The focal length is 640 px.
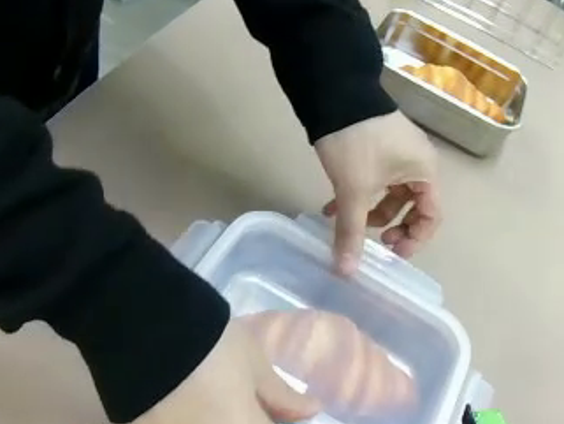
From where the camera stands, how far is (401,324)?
45.2 cm

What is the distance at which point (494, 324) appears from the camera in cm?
52.9

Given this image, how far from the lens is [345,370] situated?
418 millimetres

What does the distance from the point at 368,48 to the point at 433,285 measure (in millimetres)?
182

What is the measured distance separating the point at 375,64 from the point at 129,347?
26.3 cm

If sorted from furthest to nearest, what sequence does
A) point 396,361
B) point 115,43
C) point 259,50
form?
point 115,43, point 259,50, point 396,361

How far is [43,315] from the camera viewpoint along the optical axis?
288 millimetres

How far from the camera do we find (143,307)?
0.949ft

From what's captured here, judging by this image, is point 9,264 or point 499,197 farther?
point 499,197

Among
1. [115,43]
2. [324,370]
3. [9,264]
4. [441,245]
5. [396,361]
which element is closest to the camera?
[9,264]

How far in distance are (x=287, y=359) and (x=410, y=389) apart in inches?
3.83

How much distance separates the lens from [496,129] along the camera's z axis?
628mm

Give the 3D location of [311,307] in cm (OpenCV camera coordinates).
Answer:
(2.3, 7.2, 48.2)

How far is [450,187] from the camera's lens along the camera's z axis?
628mm

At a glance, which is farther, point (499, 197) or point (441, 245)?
point (499, 197)

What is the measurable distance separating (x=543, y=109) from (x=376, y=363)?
49.6 cm

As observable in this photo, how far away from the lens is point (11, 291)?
10.99 inches

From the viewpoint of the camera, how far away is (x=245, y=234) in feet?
1.477

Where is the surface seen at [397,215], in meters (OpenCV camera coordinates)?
(0.090, 0.002, 0.492)

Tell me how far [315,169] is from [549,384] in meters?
0.287

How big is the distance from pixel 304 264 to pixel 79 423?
0.195 meters

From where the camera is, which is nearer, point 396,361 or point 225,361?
point 225,361

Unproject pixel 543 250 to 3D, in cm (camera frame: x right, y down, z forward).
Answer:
(26.4, 3.7, 60.7)
